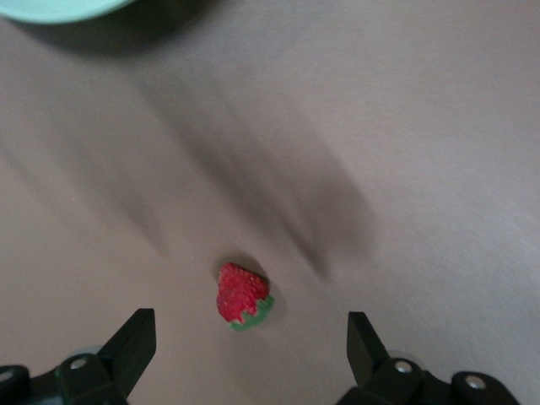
- How far must the end effector move forward until its tips are level with the strawberry (meters)? Format: JSON
- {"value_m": 0.012}
- In the wrist camera image, what side-to-side and up-down translation aligns the tool tip with the strawberry (meters)? Format: JSON Use signs: + is right and up.
- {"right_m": -0.005, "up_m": 0.010}
